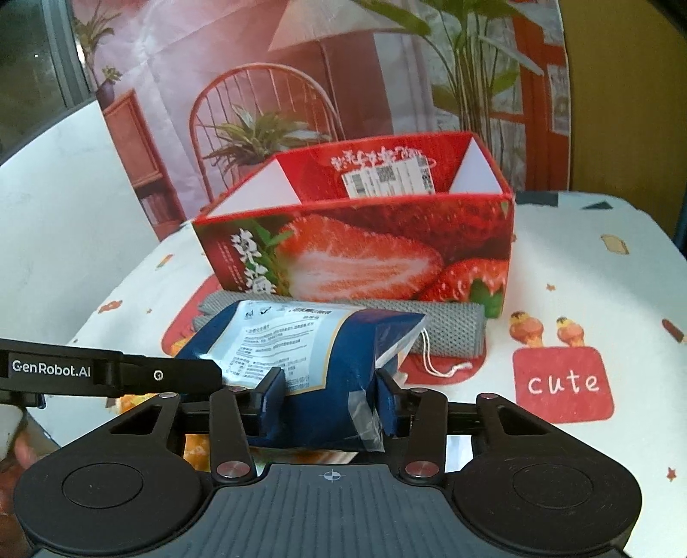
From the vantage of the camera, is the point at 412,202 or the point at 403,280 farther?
the point at 403,280

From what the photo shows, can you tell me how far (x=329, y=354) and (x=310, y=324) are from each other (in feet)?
0.080

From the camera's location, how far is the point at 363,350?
13.4cm

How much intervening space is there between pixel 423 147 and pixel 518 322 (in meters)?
0.269

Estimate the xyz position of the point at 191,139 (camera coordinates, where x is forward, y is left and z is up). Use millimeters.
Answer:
(731, 371, 434)

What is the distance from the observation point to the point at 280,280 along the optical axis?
32.8 centimetres

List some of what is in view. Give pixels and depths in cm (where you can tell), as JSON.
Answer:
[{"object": "printed backdrop", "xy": [300, 86], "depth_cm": 57.9}, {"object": "rolled grey mesh cloth", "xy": [451, 326]}, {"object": "white label", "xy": [300, 348], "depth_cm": 15.0}, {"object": "open red strawberry box", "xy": [365, 249], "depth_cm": 27.3}]

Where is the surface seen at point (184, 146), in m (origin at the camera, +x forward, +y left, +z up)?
(0.750, 0.399, 0.427)

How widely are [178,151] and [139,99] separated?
0.709ft

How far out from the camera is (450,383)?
0.813ft

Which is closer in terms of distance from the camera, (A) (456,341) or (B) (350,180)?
(A) (456,341)

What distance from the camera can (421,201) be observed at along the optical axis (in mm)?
228

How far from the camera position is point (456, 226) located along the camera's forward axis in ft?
0.764

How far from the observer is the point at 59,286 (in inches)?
37.51

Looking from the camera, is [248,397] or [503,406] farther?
[248,397]

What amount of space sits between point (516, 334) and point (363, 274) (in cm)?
15.8

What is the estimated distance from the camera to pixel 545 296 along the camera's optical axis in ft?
0.940

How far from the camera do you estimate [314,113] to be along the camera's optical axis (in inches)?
24.37
